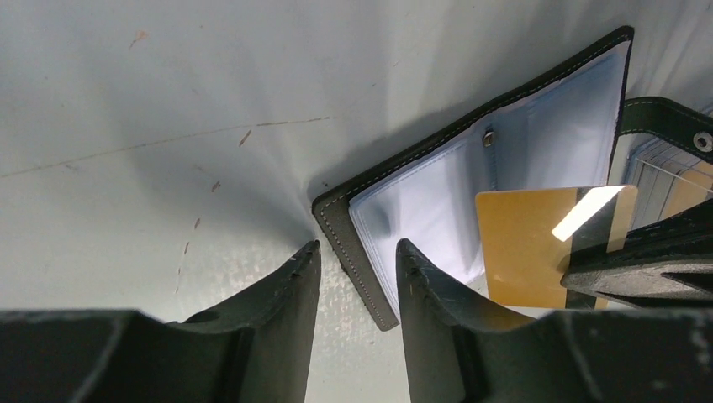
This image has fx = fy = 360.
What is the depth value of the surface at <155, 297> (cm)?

About 13cm.

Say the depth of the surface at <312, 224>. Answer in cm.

About 15cm.

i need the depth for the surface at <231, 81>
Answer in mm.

About 105mm.

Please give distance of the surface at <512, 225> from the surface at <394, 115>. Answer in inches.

About 3in.

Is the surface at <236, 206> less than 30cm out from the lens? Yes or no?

Yes.

